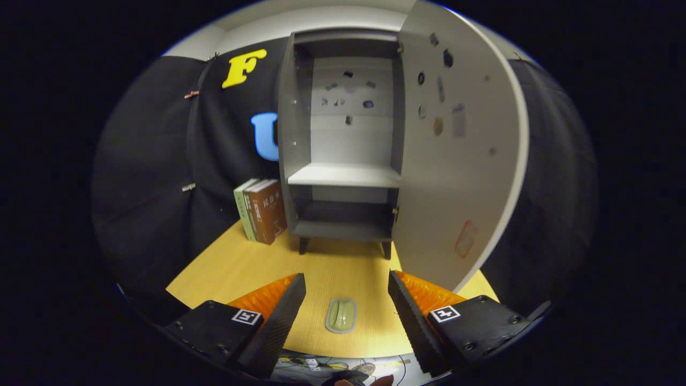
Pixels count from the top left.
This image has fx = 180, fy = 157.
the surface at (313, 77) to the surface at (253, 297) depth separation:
454 mm
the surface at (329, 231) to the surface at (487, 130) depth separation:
459 mm
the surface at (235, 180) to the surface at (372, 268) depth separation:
241 mm
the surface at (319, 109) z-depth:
620 mm
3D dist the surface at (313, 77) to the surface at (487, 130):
720 mm
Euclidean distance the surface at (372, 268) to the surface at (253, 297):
499 mm
